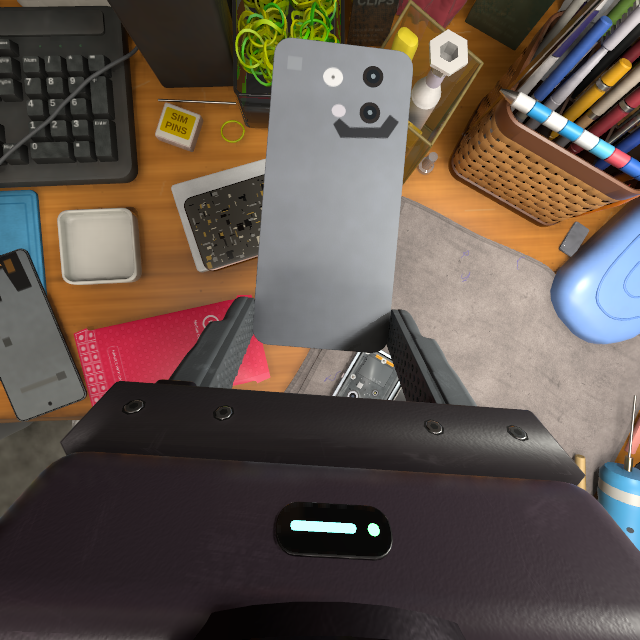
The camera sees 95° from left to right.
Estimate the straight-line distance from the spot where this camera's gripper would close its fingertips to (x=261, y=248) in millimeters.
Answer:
50

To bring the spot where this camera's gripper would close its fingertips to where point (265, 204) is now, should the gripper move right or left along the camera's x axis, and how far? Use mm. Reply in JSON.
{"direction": "left", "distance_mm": 30}

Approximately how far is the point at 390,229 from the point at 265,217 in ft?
0.22

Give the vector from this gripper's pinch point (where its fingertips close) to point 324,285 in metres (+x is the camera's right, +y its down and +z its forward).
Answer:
(0.001, -0.018, -0.005)

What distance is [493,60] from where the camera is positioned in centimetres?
29.9

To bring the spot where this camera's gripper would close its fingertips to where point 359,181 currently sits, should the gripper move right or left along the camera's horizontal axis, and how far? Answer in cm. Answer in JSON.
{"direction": "right", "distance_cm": 2.0}

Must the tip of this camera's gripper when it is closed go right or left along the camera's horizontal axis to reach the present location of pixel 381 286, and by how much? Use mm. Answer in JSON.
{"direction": "right", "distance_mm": 33}

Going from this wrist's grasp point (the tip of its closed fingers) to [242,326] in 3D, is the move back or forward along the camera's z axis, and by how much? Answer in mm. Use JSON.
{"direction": "back", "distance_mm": 29}

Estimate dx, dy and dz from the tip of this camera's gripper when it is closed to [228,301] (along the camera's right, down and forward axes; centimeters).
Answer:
(-9.2, -1.8, 12.8)

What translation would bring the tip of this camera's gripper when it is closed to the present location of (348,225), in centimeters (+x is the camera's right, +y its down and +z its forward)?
(1.4, -5.0, -0.6)

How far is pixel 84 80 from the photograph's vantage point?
0.856 ft

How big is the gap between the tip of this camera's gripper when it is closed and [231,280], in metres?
0.16

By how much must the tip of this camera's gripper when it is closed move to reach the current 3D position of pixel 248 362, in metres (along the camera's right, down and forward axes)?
(-0.073, 0.043, 0.130)

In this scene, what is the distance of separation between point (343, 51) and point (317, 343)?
15.6cm

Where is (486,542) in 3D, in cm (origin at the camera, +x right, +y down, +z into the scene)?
(2.8, 3.7, 4.9)

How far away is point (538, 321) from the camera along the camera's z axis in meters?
0.31

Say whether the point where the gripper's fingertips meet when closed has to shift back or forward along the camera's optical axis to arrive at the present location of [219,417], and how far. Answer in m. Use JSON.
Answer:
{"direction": "back", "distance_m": 0.097}

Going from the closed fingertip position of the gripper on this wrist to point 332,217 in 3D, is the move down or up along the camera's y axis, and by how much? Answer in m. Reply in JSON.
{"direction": "up", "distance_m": 0.055}

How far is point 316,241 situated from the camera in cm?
15.8

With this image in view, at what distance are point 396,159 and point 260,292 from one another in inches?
4.04
